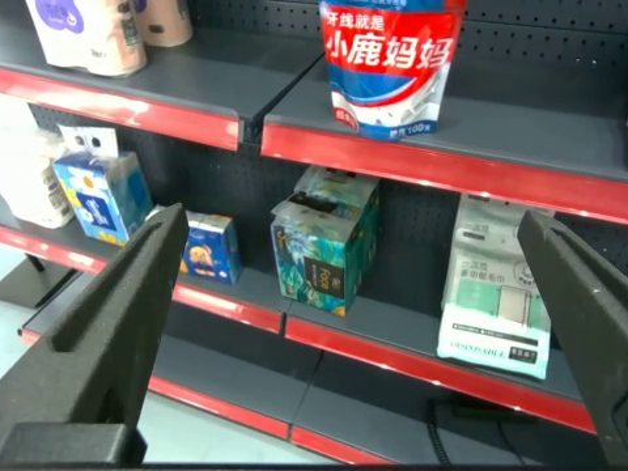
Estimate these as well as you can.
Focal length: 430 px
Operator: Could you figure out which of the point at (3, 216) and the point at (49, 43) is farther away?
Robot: The point at (3, 216)
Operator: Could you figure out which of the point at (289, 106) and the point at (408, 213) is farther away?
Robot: The point at (408, 213)
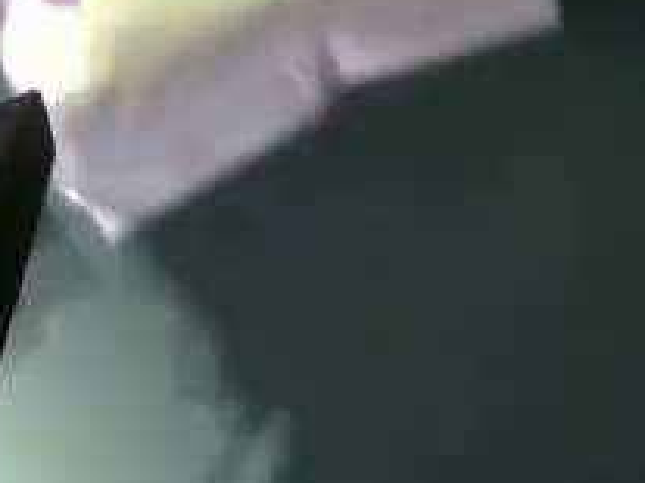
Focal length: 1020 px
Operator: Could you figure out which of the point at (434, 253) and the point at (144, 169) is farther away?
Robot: The point at (434, 253)
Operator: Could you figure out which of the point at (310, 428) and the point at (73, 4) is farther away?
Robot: The point at (310, 428)
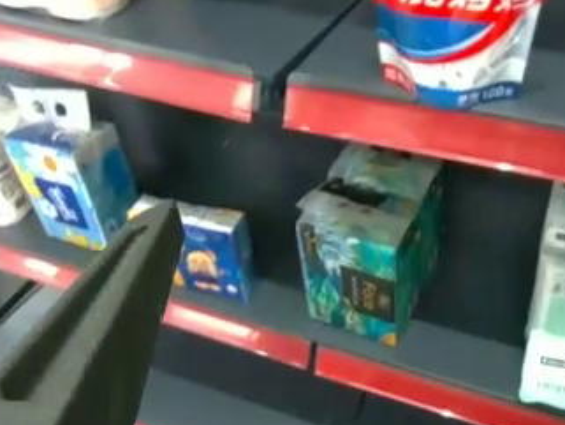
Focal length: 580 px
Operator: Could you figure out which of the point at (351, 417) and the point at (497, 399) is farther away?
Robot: The point at (351, 417)
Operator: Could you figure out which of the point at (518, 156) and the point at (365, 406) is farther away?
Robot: The point at (365, 406)
